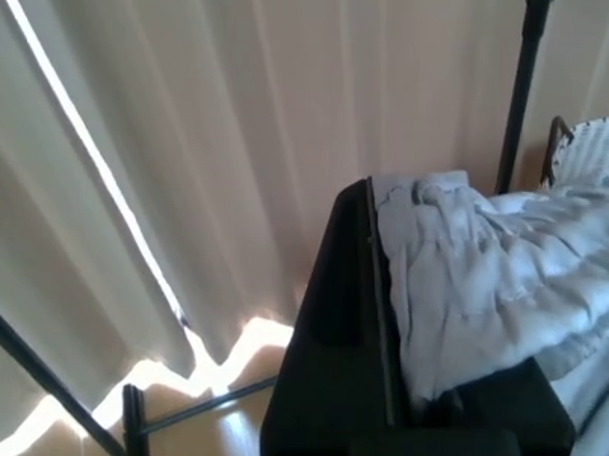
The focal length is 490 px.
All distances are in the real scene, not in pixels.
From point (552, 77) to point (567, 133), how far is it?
0.503 feet

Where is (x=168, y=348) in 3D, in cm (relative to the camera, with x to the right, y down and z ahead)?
(-28.2, 25.1, 108.4)

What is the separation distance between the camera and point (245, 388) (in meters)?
1.131

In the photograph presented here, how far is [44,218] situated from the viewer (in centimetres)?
84.1

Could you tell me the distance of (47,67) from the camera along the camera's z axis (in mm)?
631

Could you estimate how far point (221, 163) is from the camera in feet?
2.780

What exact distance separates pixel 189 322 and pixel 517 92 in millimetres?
760

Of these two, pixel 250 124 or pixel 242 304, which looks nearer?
pixel 250 124

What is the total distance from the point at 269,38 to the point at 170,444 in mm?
835

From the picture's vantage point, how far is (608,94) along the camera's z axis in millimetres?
1059

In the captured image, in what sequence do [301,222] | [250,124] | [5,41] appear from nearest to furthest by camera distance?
[5,41] → [250,124] → [301,222]

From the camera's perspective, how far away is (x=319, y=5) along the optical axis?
707mm

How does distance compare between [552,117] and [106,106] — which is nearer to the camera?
[106,106]

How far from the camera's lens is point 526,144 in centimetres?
107.4

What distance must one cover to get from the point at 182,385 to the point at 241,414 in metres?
0.157

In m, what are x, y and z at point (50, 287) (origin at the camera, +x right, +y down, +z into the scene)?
(-0.438, 0.103, 0.910)

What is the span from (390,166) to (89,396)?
2.615 feet

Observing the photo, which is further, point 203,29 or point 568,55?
point 568,55

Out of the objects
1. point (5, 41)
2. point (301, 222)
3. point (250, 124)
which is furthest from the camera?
point (301, 222)

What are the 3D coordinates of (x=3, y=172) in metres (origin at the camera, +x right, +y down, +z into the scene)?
(-0.433, -0.081, 0.762)

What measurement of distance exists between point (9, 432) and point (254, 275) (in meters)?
0.613

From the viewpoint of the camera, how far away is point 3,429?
109.7 centimetres

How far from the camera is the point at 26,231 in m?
0.829
